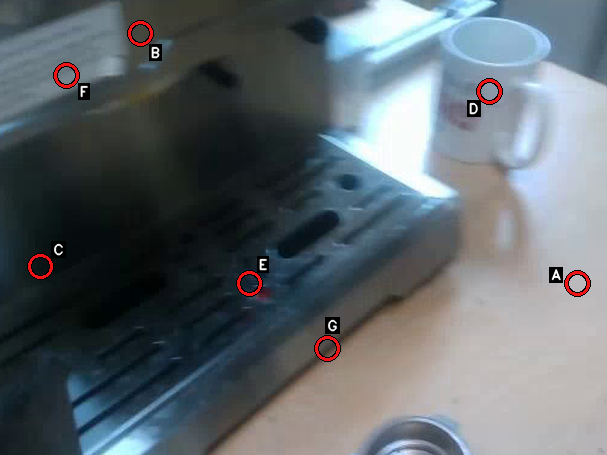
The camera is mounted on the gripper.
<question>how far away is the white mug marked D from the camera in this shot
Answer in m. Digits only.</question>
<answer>0.564</answer>
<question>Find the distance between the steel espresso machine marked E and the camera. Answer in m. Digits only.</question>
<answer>0.433</answer>
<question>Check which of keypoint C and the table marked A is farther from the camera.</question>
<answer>table marked A</answer>
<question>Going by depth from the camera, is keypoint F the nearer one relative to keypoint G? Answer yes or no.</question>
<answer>yes</answer>
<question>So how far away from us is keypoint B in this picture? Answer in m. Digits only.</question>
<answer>0.261</answer>
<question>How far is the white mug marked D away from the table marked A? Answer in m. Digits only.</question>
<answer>0.162</answer>
